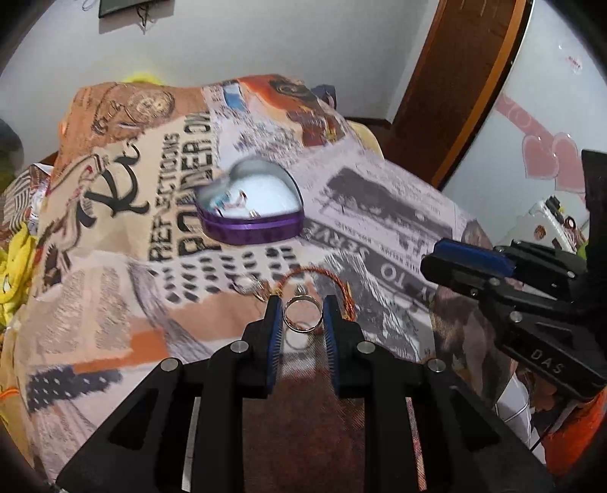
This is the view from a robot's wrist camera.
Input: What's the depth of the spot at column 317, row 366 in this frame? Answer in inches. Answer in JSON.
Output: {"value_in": 5.7}
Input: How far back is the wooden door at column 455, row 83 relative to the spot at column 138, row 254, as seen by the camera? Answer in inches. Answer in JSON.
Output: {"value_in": 40.1}
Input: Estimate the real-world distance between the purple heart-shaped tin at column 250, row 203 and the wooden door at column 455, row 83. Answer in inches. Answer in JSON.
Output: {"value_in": 77.6}
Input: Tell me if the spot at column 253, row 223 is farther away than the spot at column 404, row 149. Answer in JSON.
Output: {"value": false}
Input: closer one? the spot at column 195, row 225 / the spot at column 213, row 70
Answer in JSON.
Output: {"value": "spot at column 195, row 225"}
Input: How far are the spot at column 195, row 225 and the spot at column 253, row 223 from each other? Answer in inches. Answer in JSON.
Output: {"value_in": 2.7}
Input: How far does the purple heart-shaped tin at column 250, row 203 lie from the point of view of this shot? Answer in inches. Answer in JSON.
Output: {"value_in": 8.3}
